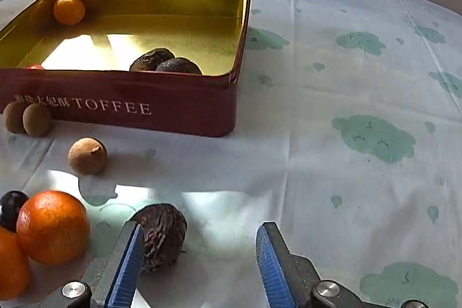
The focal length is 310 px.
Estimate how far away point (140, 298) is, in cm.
14.7
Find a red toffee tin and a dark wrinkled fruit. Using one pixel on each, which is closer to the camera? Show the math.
Red toffee tin: at (121, 106), depth ≈ 20.8 cm
Dark wrinkled fruit: at (164, 237), depth ≈ 14.0 cm
Depths: 14.0 < 20.8
Closer to the camera: dark wrinkled fruit
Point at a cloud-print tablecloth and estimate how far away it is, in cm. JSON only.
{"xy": [403, 136], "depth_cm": 21.1}
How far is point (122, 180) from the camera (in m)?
0.20
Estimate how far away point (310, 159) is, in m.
0.20
